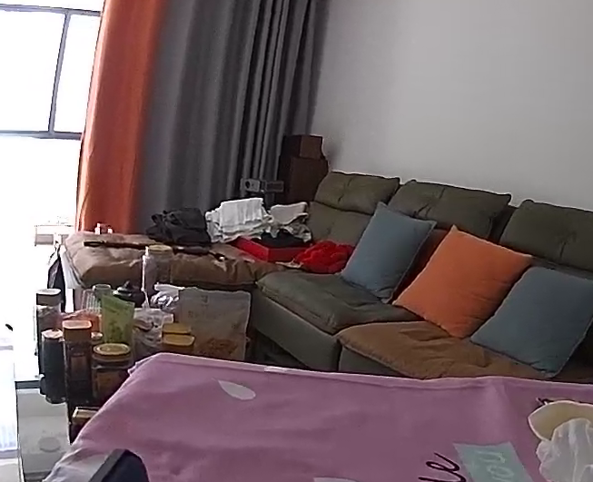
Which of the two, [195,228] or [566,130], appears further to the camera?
[195,228]

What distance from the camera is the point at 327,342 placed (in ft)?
6.614

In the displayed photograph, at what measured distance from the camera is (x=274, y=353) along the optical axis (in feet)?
8.001

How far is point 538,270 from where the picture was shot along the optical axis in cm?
181.0

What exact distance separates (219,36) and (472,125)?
2.049 metres

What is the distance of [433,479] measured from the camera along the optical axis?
0.350m

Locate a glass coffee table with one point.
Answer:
(43, 437)

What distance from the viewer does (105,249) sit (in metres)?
2.646

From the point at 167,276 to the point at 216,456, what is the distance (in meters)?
1.672

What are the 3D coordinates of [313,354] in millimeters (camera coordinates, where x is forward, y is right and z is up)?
(2104, 63, -431)

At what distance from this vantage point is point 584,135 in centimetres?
211.5

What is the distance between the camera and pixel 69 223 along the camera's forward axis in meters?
4.017

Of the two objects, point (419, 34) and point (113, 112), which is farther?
point (113, 112)

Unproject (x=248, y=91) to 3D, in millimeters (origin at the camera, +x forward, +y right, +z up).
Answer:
(4022, -370, 1104)

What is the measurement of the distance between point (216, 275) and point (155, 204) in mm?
1514

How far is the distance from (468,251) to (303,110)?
2.462m

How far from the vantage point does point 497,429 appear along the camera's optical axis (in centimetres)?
43.4
